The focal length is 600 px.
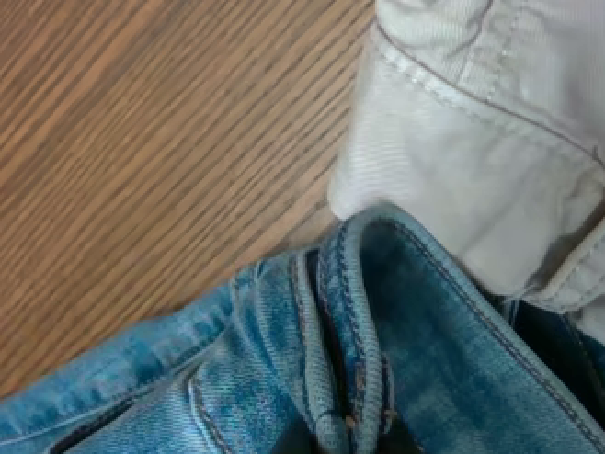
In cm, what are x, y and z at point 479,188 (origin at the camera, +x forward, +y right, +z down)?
(12.1, 3.6, -0.8)

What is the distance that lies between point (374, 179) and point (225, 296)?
98 mm

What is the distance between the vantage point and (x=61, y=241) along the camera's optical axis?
0.23 m

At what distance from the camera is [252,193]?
20.2 cm

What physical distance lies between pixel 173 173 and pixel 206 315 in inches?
1.99

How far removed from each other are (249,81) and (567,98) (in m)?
0.11

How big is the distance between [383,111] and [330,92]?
0.249 ft

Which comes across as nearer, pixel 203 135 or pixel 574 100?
pixel 574 100

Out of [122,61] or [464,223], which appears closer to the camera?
[464,223]

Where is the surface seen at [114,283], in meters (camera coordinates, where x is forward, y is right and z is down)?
(0.225, -0.069, 0.021)

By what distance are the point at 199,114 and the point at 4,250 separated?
0.330 feet

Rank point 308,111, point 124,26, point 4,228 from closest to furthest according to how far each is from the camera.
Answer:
point 308,111, point 124,26, point 4,228

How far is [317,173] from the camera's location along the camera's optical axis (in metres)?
0.19

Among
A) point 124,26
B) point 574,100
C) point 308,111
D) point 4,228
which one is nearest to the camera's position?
point 574,100

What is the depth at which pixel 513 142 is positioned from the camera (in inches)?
4.55

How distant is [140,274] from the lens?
0.22 meters

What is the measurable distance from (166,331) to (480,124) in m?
0.14

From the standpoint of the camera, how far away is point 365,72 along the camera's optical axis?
11.8 centimetres

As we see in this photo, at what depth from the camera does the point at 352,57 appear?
186 mm

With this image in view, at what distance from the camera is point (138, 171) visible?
217 mm

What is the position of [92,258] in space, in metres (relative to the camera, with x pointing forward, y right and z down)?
(0.227, -0.077, 0.012)

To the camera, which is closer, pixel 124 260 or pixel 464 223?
pixel 464 223

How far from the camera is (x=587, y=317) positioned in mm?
132
